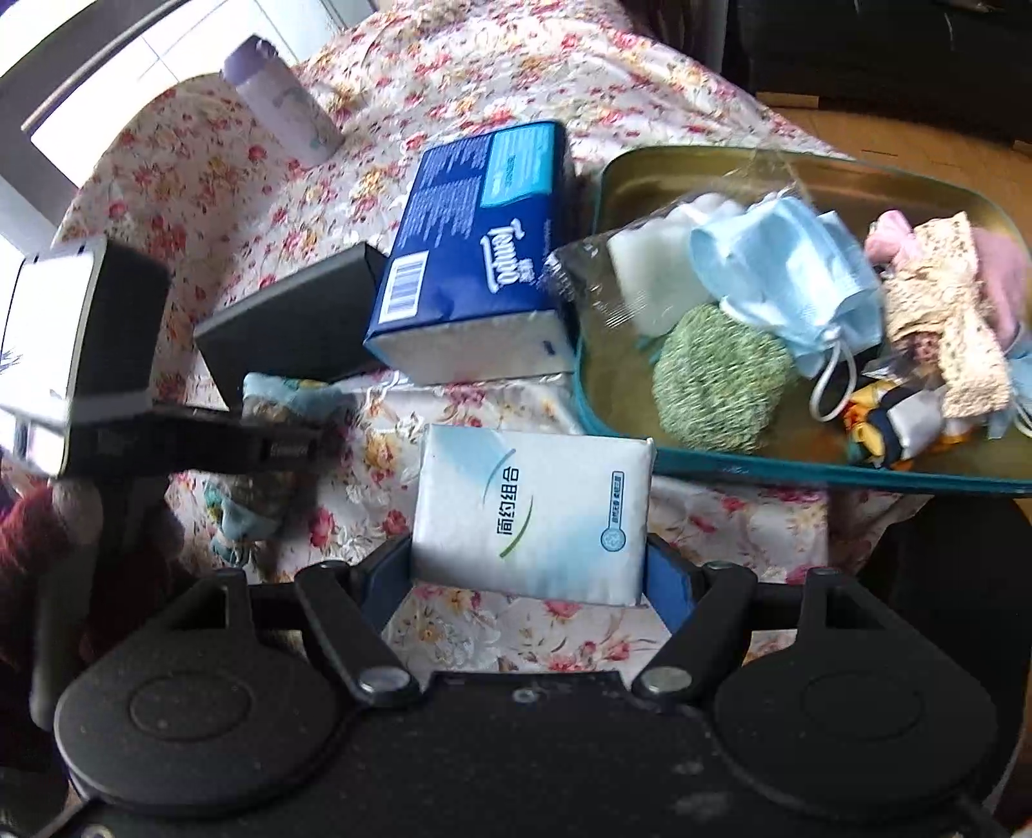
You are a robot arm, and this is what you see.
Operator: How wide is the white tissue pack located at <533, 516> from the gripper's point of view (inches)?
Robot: It measures about 1.7 inches.
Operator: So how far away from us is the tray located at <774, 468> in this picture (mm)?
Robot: I'd say 174 millimeters.
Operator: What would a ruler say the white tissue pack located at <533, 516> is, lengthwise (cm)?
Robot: It measures roughly 6.2 centimeters.
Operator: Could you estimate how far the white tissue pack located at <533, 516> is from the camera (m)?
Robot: 0.125 meters or so.
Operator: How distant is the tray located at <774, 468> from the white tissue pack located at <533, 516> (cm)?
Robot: I'd say 10.9 centimeters.
